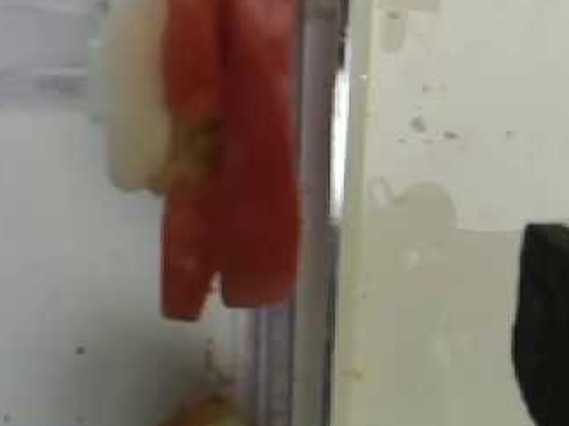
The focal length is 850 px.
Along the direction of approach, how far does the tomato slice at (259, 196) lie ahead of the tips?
3.8cm
